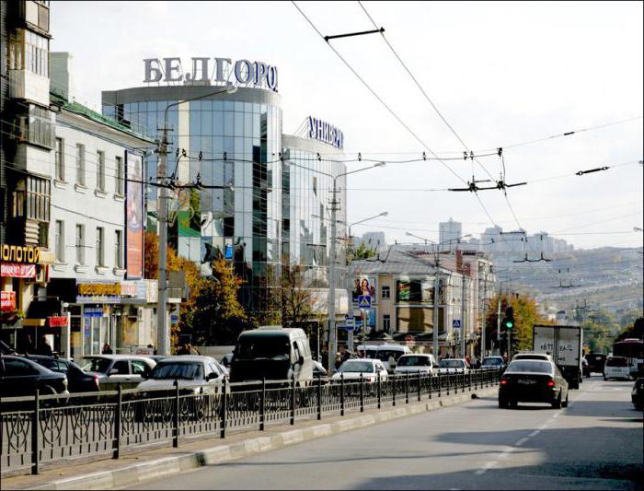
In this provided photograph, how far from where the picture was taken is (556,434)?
2342 centimetres

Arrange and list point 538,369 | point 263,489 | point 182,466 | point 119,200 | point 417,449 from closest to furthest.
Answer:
point 263,489
point 182,466
point 417,449
point 538,369
point 119,200

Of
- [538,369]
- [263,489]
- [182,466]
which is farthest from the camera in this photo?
[538,369]

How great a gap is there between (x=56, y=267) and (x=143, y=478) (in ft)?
109

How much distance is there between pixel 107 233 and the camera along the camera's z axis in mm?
52219

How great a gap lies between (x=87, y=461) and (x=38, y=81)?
97.9ft

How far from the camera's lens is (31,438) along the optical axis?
14.3 metres

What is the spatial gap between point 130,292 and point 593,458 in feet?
116

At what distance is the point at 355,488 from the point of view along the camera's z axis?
43.9 ft

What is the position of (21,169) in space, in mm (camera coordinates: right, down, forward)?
(-11002, -2797, 42000)

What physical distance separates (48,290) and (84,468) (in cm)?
3107

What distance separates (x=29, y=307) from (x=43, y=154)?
19.1ft

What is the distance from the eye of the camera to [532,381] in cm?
3431

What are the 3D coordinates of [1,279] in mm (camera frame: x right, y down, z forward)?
(-11385, 1209, 40719)

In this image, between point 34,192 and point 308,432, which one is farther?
point 34,192

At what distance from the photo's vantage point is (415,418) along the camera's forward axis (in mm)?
30000

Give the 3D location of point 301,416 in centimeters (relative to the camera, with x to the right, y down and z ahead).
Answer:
(-45, 374, 2505)

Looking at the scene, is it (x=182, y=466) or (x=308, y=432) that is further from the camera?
(x=308, y=432)

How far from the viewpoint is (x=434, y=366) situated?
5497 cm

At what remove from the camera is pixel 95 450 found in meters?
15.9

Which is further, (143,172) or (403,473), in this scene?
(143,172)

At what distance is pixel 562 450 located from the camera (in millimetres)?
19328

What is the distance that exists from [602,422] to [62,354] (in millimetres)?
25890
